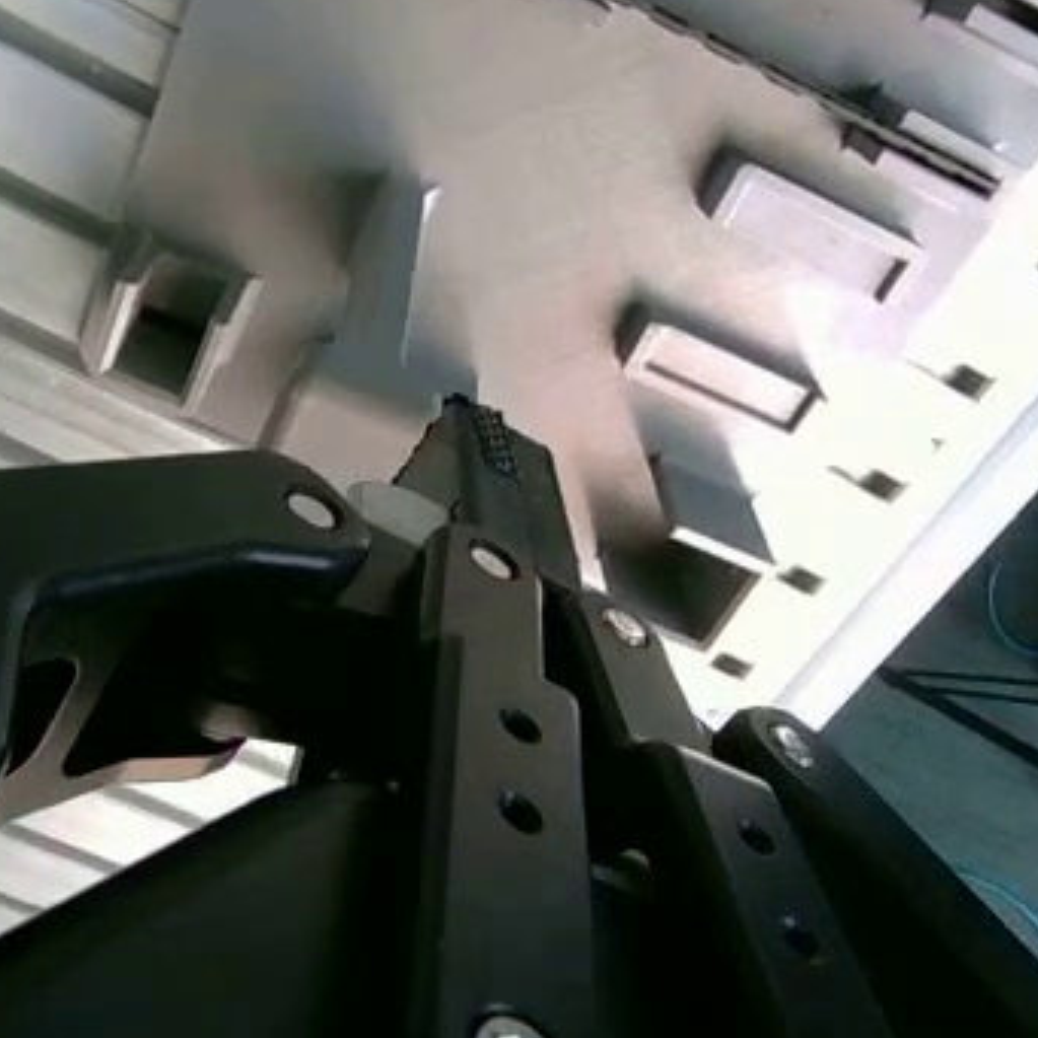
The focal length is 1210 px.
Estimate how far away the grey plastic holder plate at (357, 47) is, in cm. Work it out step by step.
Physical size ≈ 21.4 cm
Edges: (188, 22), (958, 263)
Size in the image = √((958 - 188)² + (263 - 22)²) = 807 px
Depth = focal length × physical size / size in the image = 1210 × 21.4 / 807 = 32.1 cm
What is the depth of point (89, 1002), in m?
0.066
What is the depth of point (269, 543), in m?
0.109
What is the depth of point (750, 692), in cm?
41.6
